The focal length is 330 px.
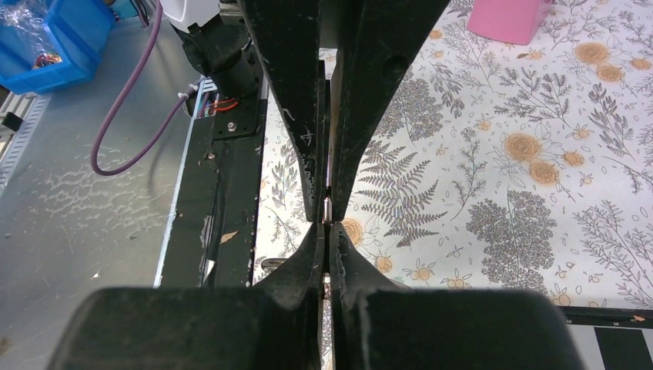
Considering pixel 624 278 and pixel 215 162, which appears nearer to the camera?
pixel 624 278

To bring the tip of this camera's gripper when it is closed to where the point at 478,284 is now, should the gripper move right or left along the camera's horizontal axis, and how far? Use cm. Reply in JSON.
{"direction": "right", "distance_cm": 15.4}

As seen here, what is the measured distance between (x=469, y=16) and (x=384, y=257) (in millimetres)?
411

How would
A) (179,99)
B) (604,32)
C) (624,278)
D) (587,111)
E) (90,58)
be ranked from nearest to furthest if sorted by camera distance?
(624,278) < (587,111) < (604,32) < (179,99) < (90,58)

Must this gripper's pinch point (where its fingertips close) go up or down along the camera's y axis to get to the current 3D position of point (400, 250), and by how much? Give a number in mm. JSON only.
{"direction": "down", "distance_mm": 51}

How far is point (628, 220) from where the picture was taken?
13.34 inches

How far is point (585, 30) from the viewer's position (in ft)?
1.52

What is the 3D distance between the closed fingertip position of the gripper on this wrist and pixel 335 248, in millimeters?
41

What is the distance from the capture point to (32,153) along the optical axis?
58.9 cm

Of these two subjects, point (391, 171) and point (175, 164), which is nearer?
point (391, 171)

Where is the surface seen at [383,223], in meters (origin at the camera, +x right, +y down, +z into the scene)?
(0.064, 0.040, 0.394)

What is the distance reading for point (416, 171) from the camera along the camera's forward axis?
1.364 ft

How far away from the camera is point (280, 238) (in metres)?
0.41

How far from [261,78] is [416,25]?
499 millimetres

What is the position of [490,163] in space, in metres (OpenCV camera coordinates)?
(0.194, -0.030, 0.400)

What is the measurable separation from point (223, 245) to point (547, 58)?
1.652 feet

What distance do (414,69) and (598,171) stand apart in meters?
0.27

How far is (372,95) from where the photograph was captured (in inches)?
4.04

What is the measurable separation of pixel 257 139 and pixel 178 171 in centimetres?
12.8

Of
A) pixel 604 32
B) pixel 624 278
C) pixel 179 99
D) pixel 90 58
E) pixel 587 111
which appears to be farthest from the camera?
pixel 90 58

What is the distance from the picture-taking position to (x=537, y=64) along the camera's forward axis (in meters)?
0.45

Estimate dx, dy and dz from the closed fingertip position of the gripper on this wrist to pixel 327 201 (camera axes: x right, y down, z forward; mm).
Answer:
(0, -13, -7)

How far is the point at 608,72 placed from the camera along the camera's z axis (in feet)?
1.39

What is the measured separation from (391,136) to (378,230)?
5.28 inches

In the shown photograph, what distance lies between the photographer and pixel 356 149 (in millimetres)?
120

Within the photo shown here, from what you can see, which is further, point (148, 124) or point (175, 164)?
point (148, 124)

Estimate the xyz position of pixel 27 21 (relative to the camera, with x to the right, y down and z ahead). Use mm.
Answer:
(-545, -300, 596)
